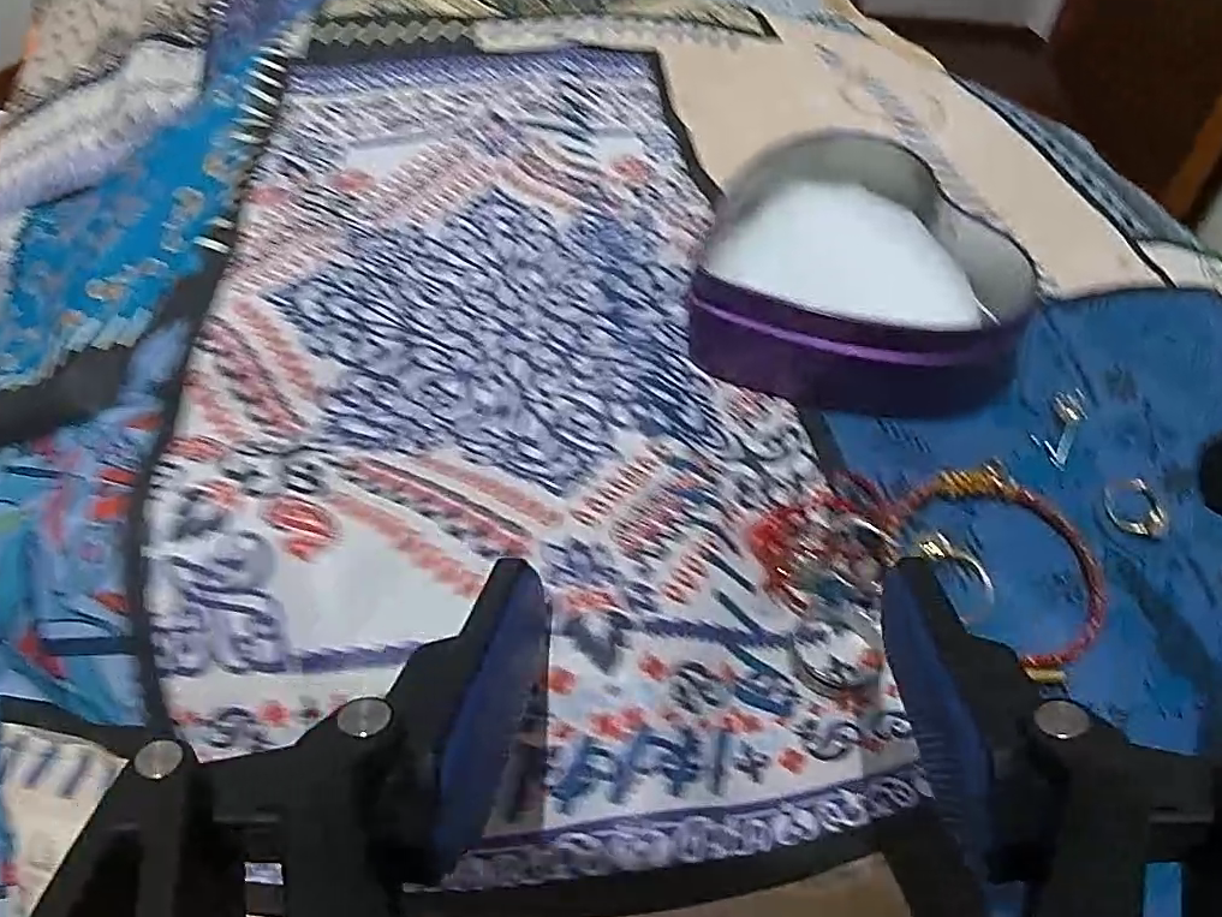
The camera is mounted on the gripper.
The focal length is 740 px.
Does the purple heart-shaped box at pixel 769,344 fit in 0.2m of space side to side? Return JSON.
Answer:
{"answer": true}
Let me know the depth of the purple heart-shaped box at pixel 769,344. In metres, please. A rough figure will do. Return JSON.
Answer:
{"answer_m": 0.20}
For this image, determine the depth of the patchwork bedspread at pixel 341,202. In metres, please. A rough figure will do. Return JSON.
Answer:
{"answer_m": 0.23}
